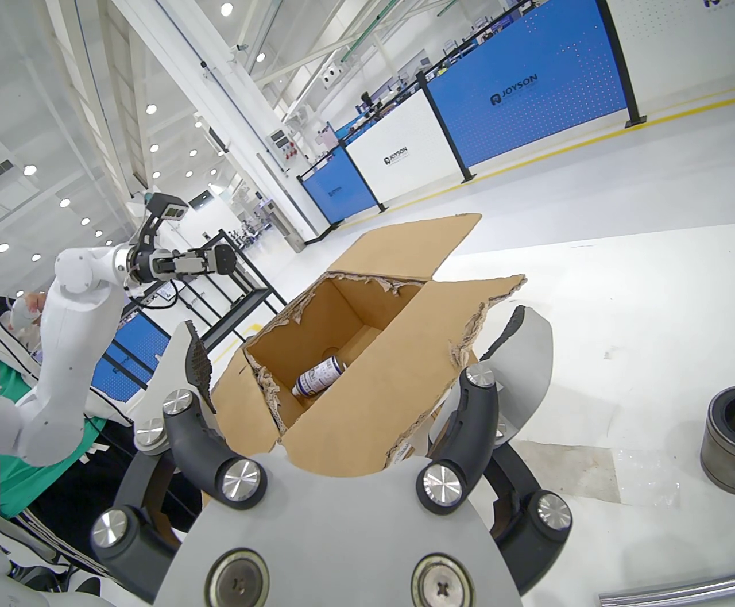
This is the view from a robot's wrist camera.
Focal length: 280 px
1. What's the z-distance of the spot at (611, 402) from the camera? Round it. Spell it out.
twenty-six centimetres
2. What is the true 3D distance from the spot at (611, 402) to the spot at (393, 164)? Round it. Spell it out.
three hundred eighty-nine centimetres
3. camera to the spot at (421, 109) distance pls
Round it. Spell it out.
two hundred ninety-three centimetres
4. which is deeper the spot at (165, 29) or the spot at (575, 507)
the spot at (165, 29)
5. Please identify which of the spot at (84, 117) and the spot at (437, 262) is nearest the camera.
the spot at (437, 262)
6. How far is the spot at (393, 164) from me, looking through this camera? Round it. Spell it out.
three hundred sixty-four centimetres
